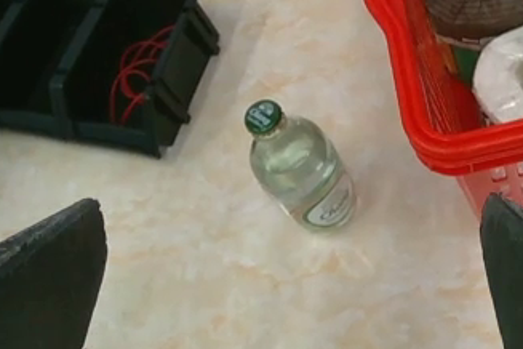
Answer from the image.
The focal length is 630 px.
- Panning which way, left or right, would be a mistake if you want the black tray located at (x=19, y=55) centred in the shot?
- Right
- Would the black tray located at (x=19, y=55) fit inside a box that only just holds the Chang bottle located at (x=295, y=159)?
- No
